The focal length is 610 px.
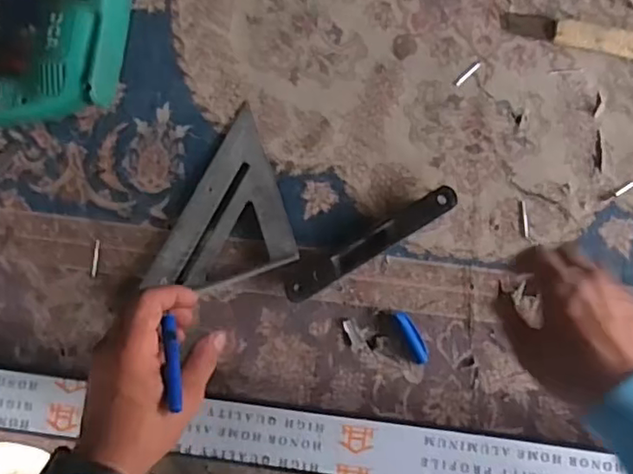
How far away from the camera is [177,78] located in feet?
2.220

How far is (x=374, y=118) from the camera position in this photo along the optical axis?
2.119 ft

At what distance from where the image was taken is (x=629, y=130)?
0.615 meters

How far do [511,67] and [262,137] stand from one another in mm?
278

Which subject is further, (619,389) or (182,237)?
(182,237)

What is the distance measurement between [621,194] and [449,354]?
0.244 m

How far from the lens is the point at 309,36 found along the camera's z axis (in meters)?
0.670

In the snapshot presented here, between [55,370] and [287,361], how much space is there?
226 mm

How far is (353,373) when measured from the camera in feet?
1.939

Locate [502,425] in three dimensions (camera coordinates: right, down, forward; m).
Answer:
(0.177, 0.180, 0.562)

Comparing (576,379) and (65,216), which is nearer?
(576,379)

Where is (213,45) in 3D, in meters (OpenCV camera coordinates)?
(-0.112, -0.211, 0.684)

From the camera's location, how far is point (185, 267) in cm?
62.3

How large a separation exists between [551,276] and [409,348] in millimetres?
188

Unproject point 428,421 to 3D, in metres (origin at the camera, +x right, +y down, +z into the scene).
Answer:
(0.107, 0.178, 0.574)

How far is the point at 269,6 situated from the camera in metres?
0.688

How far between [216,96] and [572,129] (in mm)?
382

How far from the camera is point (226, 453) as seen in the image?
1.835ft

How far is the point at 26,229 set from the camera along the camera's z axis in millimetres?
656

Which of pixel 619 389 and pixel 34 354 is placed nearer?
pixel 619 389

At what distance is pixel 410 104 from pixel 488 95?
85 mm
